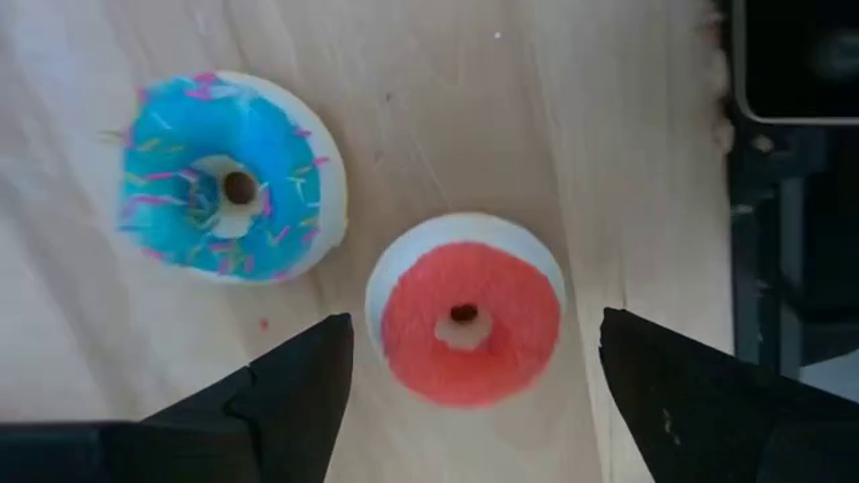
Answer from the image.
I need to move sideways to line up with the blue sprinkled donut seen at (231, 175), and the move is 5.7 cm to the left.
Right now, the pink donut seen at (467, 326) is 0.2 cm from the gripper tips.
